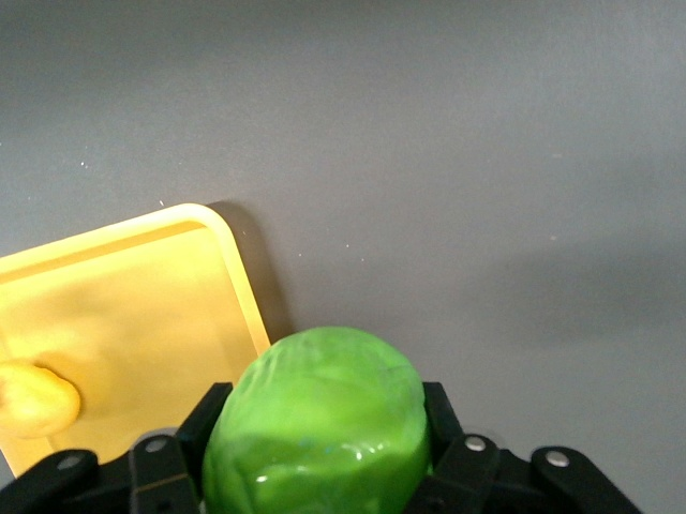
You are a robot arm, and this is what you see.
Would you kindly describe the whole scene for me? A black gripper at the bottom of the view is around a glossy, bright green object that resembles a cabbage. To the left, a yellow tray with a small yellow object on it rests on a plain grey surface. The rest of the surface is mostly empty, with a few small specks and soft shadows.
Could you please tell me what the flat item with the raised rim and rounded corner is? It appears to be a shallow plastic tray.
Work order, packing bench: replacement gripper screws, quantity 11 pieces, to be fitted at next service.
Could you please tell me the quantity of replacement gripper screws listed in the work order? 11 pieces
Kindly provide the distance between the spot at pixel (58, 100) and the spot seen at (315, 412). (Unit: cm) 38.7
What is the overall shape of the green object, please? Rounded, roughly like a ball.
